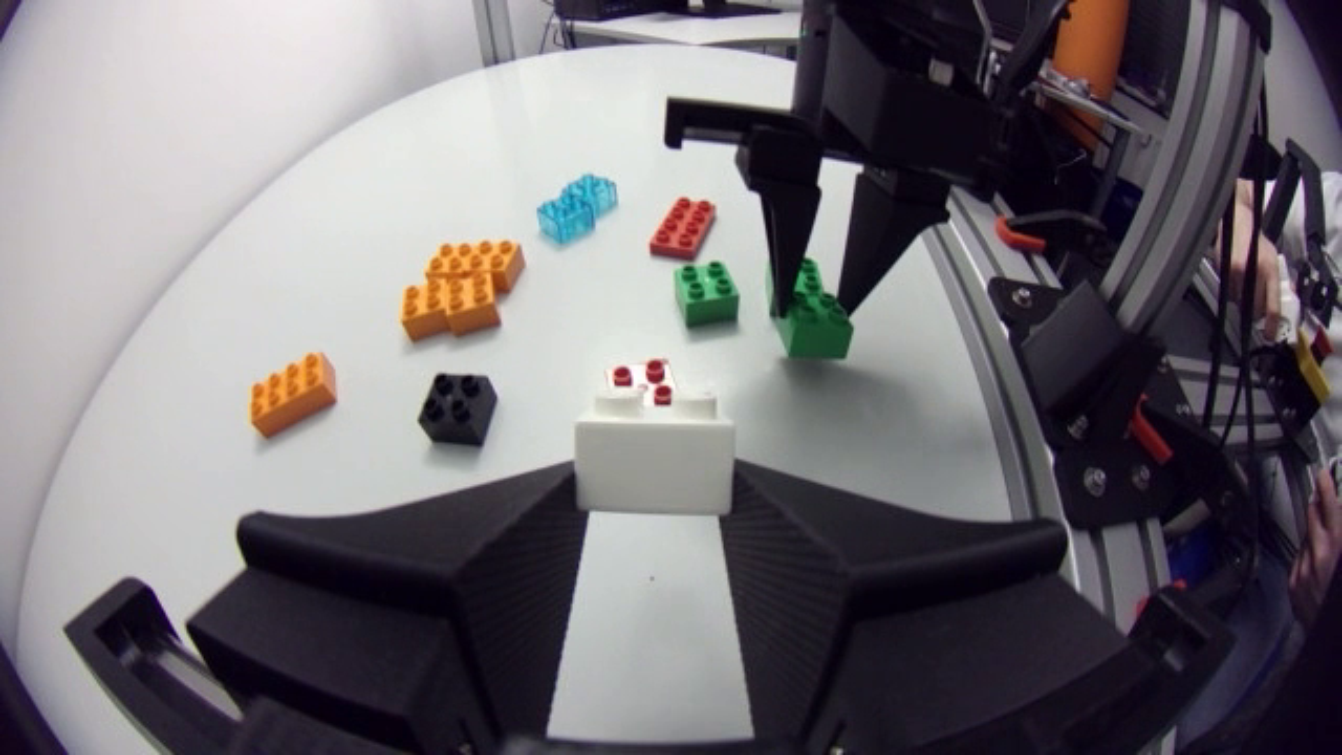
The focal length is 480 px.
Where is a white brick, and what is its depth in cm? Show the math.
Position in the image: (655, 456)
Edge pixels: (575, 453), (734, 457)
Apparent size = √((734 - 575)² + (457 - 453)²) = 159 px
True size ≈ 3.3 cm
Distance = focal length · true size / apparent size = 480 · 3.3 / 159 = 10.0 cm
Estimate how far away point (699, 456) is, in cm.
9.4
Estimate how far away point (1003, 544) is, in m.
0.038
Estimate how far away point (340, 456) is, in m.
0.223
